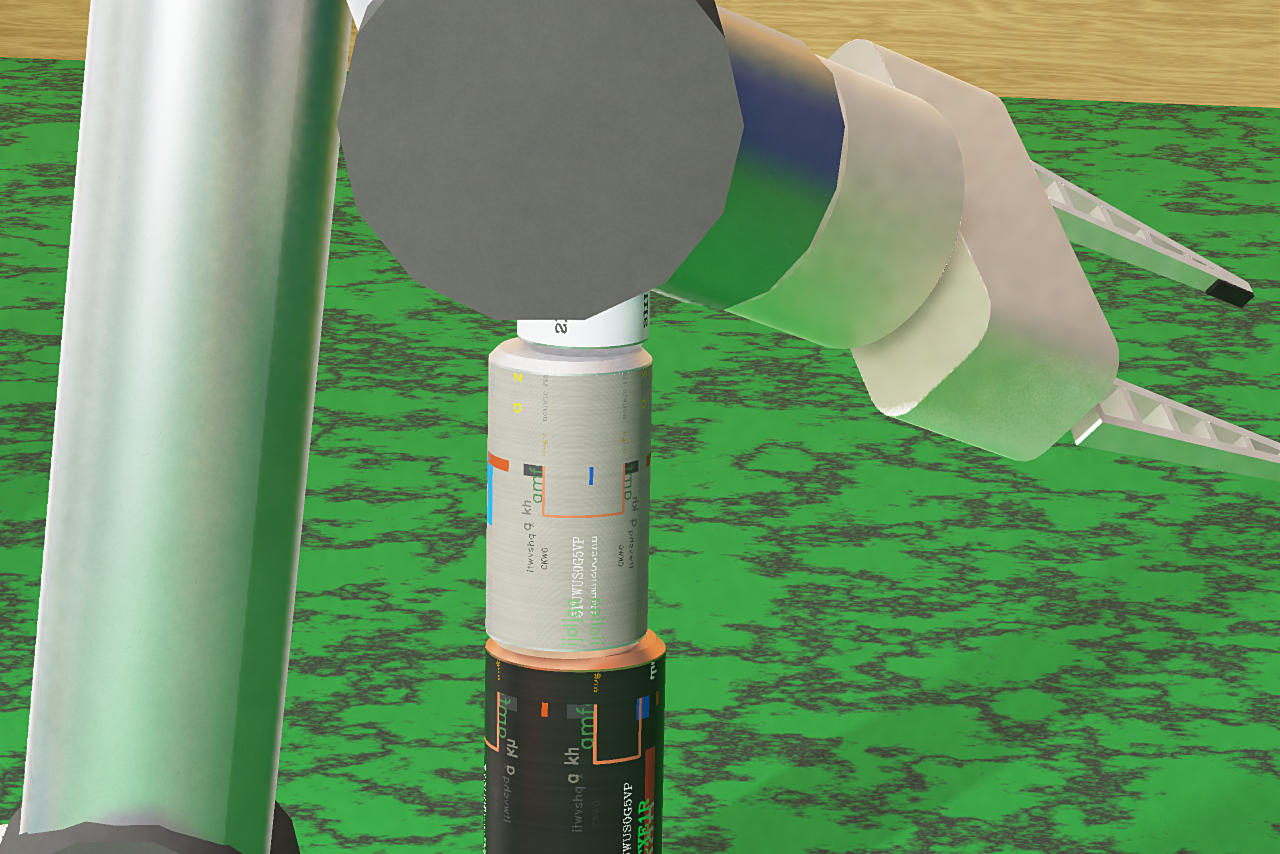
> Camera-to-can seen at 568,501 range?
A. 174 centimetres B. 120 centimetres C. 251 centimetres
A.
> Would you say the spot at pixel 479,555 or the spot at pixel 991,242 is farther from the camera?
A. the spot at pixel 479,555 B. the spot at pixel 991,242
A.
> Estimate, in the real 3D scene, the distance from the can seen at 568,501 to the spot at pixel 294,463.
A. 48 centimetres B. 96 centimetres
A.
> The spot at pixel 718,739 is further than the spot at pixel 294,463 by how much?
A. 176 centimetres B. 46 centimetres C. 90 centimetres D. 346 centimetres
C.
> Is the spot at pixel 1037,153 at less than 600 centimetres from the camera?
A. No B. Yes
B.
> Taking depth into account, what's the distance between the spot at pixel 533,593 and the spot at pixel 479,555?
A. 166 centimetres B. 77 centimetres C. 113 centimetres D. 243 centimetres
B.
